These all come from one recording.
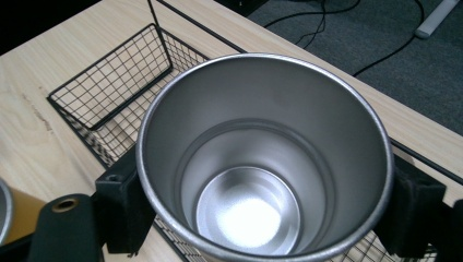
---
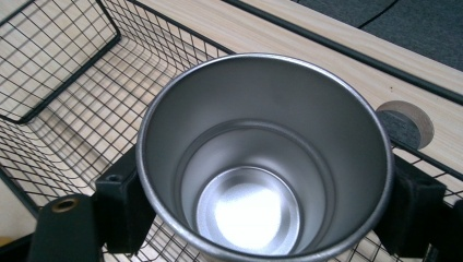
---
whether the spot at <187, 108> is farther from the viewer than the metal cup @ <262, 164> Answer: no
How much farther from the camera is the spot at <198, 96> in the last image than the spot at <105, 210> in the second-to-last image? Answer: 2.5 cm
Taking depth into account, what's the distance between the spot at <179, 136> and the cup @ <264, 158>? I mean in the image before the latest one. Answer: 4.9 cm
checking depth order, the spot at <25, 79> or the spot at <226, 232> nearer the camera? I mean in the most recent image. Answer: the spot at <226, 232>
